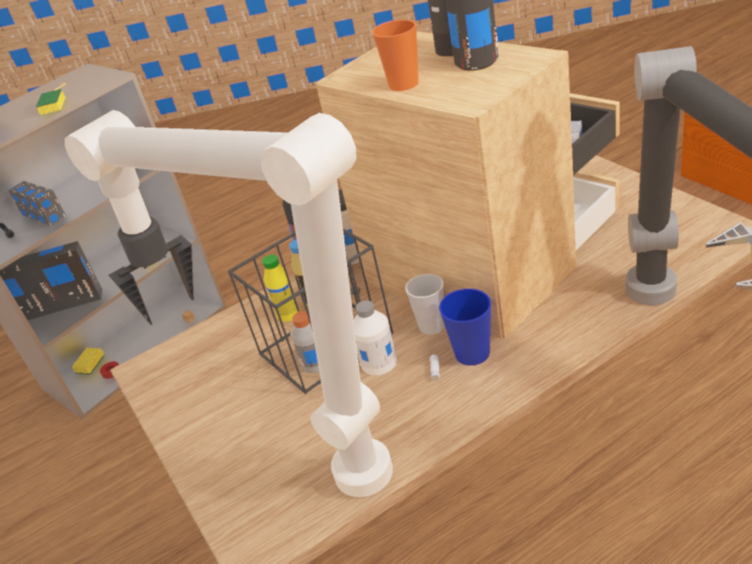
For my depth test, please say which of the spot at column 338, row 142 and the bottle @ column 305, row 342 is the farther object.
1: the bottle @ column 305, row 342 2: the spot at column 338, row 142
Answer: 1
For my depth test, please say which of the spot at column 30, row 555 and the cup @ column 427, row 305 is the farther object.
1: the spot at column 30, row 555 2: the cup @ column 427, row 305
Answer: 1
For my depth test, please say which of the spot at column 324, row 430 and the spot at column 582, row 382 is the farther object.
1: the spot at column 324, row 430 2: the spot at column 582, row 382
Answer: 2
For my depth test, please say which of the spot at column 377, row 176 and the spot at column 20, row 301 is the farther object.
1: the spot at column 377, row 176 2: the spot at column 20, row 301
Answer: 2
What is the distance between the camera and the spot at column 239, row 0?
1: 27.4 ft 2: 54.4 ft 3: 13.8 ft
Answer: 3
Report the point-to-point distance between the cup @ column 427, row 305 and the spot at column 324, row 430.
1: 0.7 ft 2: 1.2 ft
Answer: 2
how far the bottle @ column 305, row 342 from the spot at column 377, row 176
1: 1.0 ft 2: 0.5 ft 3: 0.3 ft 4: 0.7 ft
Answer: 1
